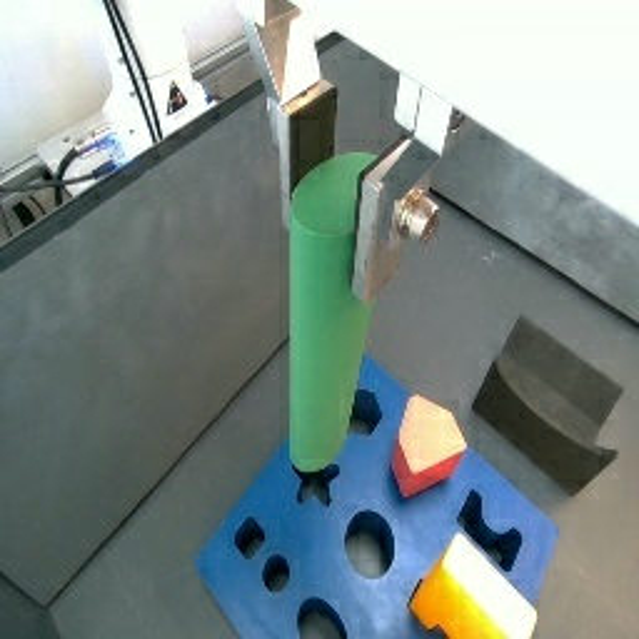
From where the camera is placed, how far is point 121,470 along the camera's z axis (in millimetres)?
393

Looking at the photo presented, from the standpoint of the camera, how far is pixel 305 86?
0.13 m

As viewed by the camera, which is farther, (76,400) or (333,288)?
(76,400)

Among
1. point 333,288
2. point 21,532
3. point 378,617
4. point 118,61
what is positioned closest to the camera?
point 333,288

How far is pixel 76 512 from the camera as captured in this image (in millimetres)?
371

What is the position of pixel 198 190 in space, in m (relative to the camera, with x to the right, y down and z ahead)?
(-0.127, -0.110, 0.437)

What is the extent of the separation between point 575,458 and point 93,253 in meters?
0.50

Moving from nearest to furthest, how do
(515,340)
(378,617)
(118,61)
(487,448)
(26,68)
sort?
(378,617) → (487,448) → (515,340) → (118,61) → (26,68)

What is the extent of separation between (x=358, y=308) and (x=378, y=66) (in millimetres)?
511

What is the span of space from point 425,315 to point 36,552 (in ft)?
1.53

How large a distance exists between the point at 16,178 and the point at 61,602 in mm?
598

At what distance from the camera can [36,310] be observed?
0.35m

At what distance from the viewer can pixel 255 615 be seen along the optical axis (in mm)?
314

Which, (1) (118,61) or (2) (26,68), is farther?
(2) (26,68)

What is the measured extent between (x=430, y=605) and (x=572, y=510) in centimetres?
22.0

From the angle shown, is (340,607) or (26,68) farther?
(26,68)

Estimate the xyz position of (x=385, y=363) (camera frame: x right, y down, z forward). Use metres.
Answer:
(0.092, 0.038, 0.487)

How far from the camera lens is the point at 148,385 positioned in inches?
16.05

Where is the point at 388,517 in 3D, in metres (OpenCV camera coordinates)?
(0.068, 0.132, 0.349)

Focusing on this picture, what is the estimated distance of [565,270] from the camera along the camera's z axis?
0.54 meters

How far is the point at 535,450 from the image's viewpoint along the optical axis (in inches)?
16.30

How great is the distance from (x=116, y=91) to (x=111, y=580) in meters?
0.49

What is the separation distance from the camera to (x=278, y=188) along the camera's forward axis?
492 millimetres
